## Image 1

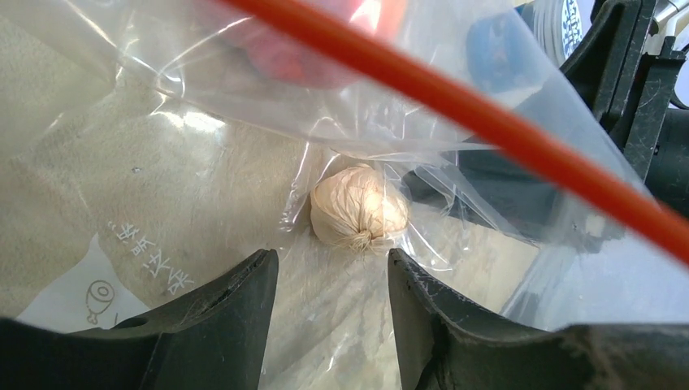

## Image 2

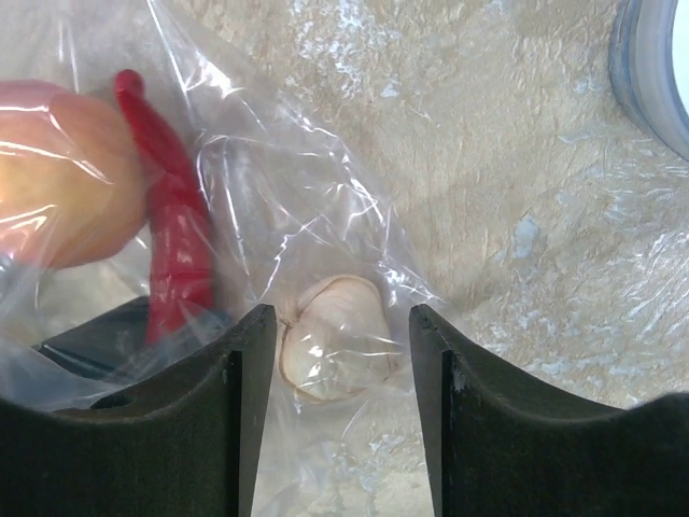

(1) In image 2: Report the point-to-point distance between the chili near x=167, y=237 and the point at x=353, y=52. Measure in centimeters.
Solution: 9.7
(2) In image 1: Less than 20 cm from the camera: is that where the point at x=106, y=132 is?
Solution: Yes
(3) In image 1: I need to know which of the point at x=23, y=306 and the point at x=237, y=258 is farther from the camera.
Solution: point at x=237, y=258
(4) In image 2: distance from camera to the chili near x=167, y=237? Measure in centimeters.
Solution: 17.8
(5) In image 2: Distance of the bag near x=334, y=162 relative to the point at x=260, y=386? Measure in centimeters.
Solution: 9.5
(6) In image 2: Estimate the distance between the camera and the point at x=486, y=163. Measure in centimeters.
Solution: 16.0
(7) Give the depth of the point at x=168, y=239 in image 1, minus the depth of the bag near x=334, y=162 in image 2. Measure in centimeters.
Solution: -4.9
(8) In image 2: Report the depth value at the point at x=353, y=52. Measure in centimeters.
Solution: 16.4
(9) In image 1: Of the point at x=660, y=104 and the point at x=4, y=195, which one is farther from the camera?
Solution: point at x=660, y=104
